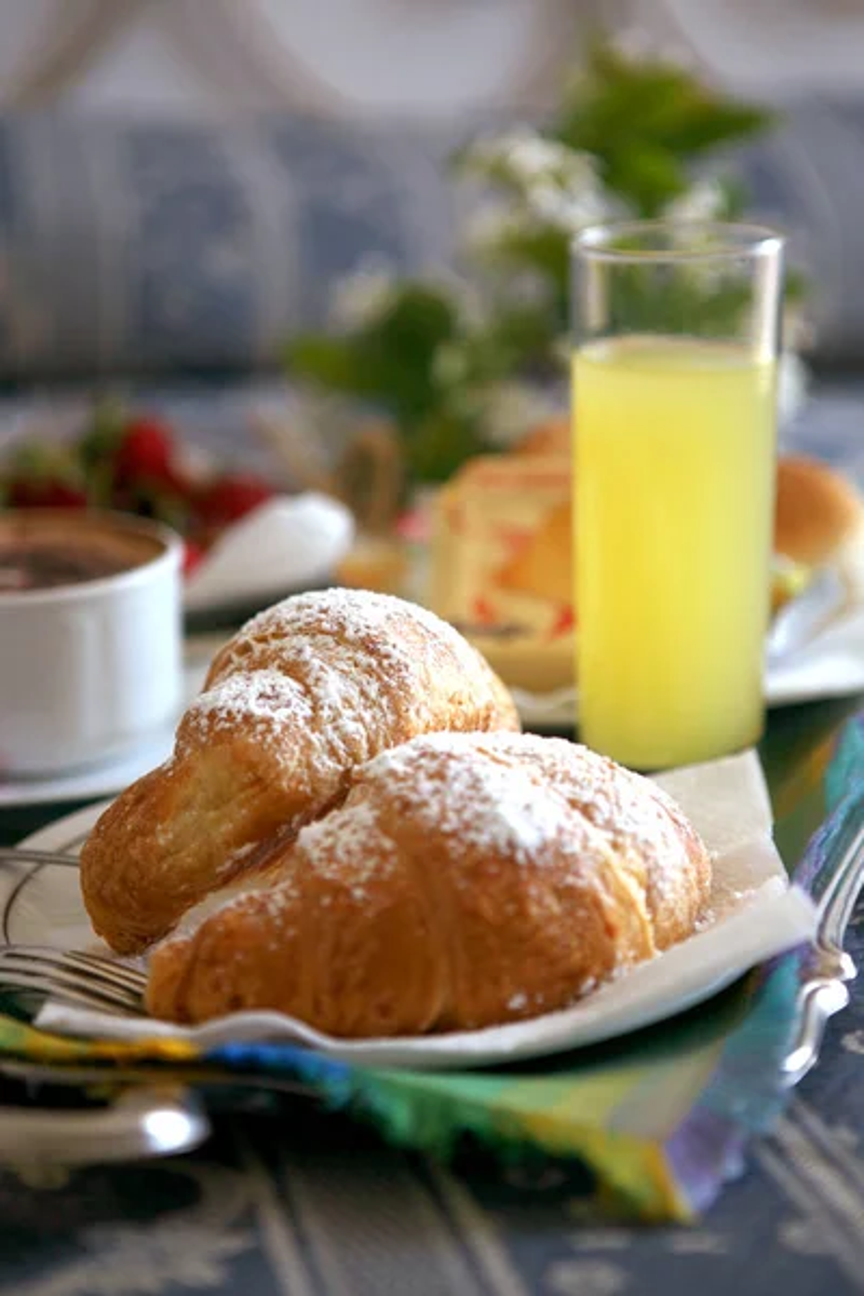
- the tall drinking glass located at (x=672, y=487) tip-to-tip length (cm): 14.6
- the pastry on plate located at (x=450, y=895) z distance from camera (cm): 53.7
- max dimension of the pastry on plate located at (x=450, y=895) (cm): 11.3
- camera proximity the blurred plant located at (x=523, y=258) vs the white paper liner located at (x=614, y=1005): white paper liner
